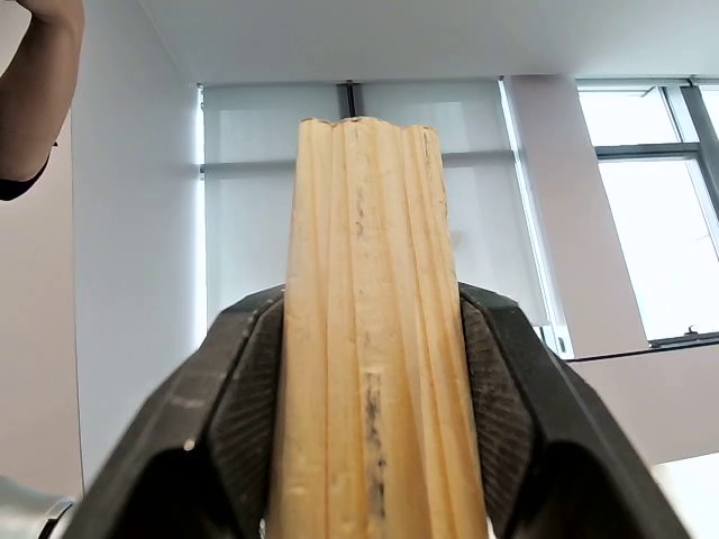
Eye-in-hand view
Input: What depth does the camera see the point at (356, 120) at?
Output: Approx. 103 mm
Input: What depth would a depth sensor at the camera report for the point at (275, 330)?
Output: Approx. 75 mm
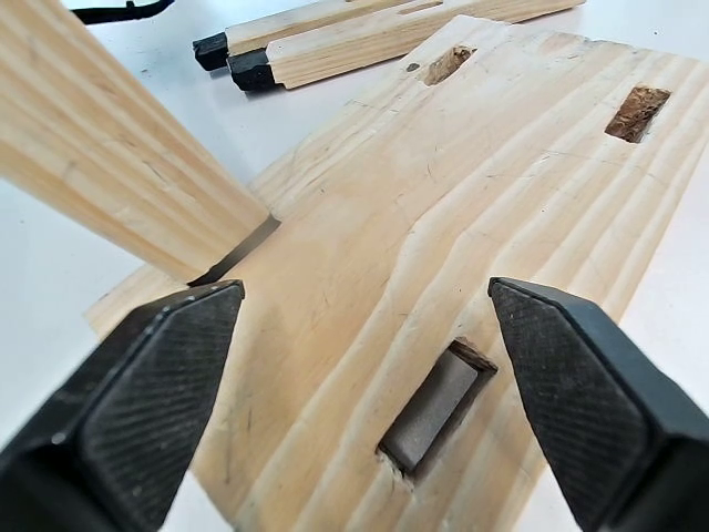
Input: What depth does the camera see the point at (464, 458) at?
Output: Approx. 86 mm
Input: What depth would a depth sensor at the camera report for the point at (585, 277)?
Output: Approx. 103 mm
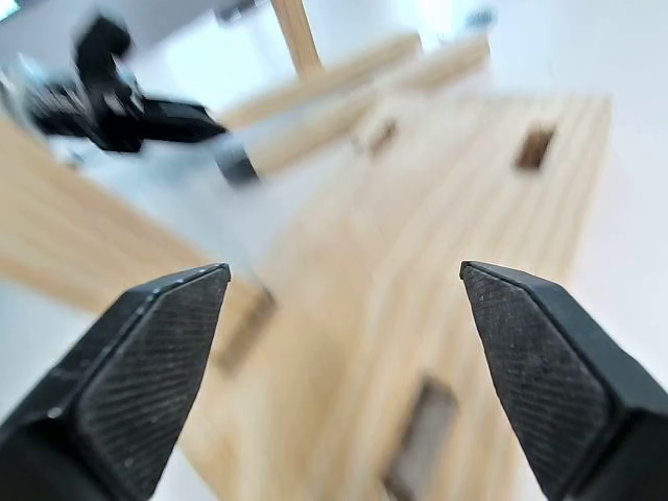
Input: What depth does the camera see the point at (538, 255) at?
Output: Approx. 134 mm
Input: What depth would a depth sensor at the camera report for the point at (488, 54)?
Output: Approx. 278 mm
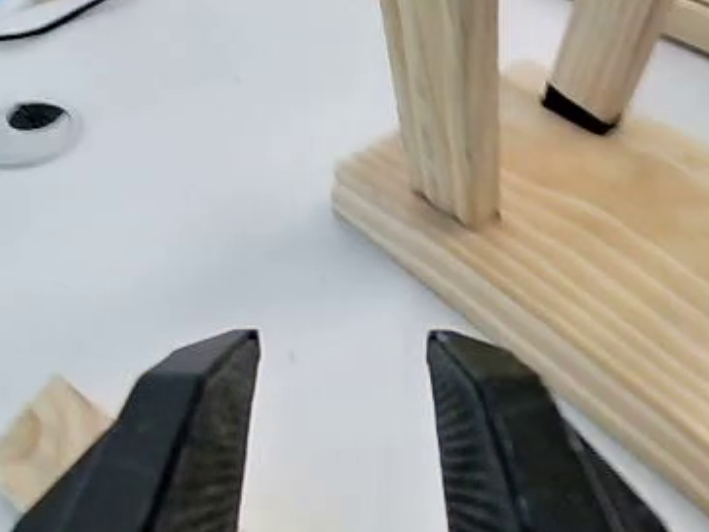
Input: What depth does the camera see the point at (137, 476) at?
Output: Approx. 59 mm
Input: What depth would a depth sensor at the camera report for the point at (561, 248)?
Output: Approx. 240 mm
